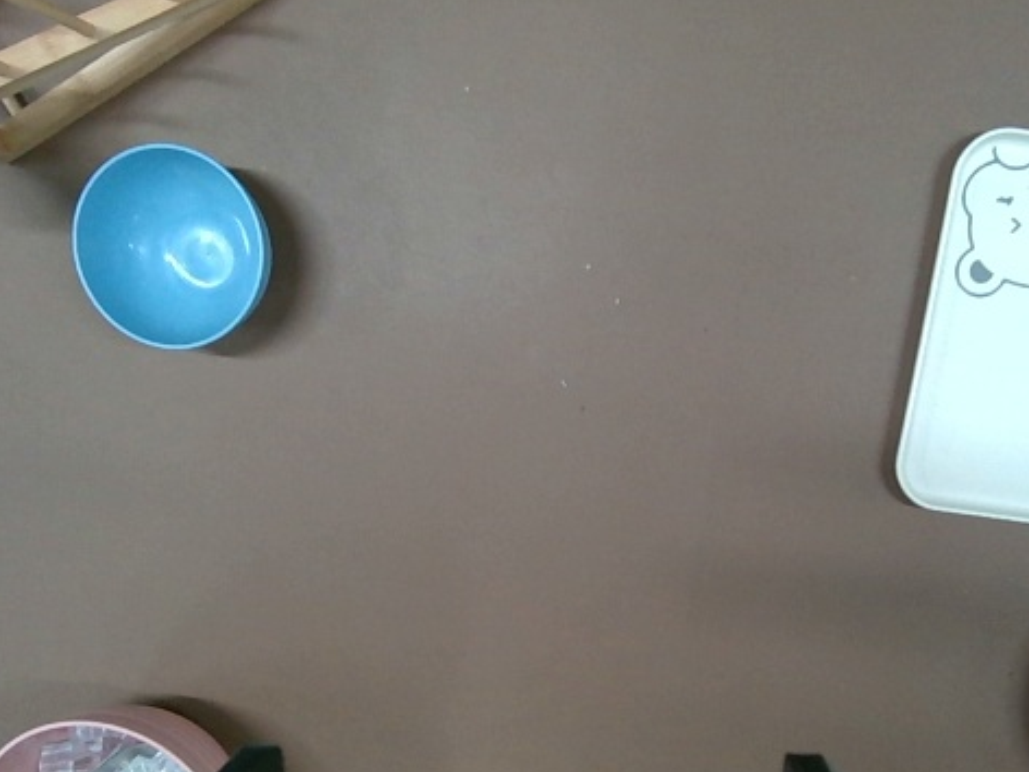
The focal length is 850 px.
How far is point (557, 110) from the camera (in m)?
0.59
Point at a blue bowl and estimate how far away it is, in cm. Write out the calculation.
Location: (173, 247)
Edges: (101, 313), (236, 179)
Size in the image = √((236 − 101)² + (313 − 179)²) = 190 px
Physical size ≈ 13.4 cm
Depth = focal length × physical size / size in the image = 850 × 13.4 / 190 = 59.9 cm
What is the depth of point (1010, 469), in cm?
61.4
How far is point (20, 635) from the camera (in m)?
0.68
